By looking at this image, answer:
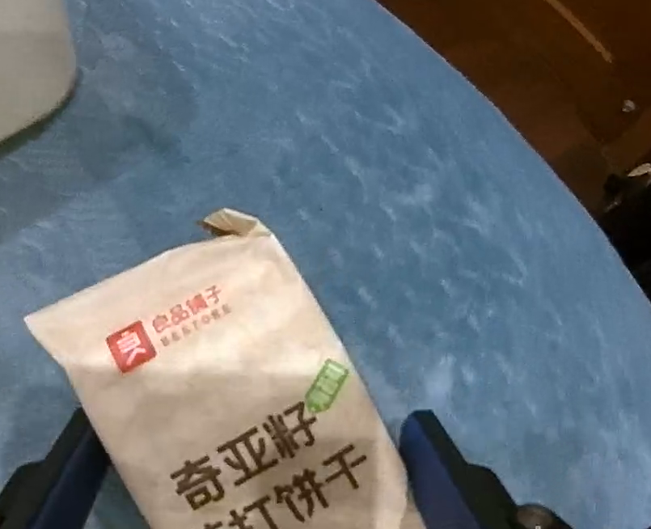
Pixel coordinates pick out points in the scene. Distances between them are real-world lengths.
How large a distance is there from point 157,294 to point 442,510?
0.08 metres

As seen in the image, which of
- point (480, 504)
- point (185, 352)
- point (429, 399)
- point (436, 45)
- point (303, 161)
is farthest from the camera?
point (436, 45)

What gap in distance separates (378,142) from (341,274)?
0.05 metres

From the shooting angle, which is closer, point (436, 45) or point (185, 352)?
point (185, 352)

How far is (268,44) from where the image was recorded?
174mm

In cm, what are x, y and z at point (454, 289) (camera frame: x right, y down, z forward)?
(4.0, 0.7, 15.0)

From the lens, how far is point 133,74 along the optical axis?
0.16 metres

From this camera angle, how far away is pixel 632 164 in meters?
1.01

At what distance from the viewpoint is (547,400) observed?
14.2cm

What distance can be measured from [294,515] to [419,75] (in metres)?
0.16

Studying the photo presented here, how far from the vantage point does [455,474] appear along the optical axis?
0.09 meters

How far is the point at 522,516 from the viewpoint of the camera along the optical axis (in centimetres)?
7.8

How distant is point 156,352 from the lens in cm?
10.1

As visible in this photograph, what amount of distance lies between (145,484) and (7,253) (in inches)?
3.49

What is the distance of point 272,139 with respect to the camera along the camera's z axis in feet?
0.52

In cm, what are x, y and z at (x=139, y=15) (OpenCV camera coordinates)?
(-7.2, -10.2, 17.2)

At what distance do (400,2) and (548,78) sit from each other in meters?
0.43

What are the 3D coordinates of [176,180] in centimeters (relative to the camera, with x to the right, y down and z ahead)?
(-4.6, -2.7, 14.8)

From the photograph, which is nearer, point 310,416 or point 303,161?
point 310,416

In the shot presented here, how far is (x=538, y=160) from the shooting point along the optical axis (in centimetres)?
17.5

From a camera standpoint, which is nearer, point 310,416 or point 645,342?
point 310,416

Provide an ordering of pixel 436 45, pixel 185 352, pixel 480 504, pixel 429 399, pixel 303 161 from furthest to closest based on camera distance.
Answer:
pixel 436 45 > pixel 303 161 > pixel 429 399 > pixel 185 352 > pixel 480 504

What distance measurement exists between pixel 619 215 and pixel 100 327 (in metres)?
0.88
